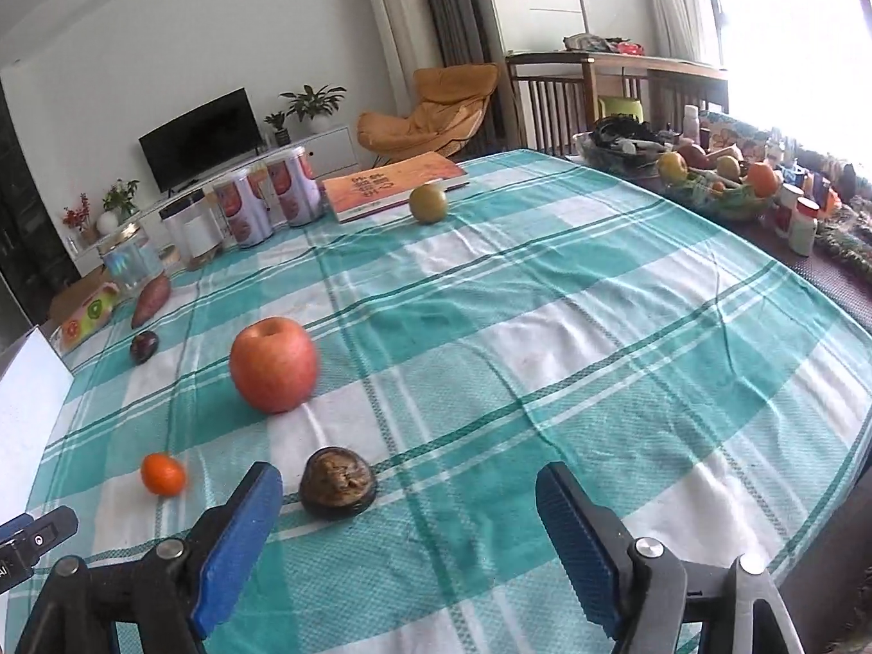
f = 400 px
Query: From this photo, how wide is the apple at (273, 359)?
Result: 6.3 cm
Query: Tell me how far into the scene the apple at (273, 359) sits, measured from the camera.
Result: 25.6 cm
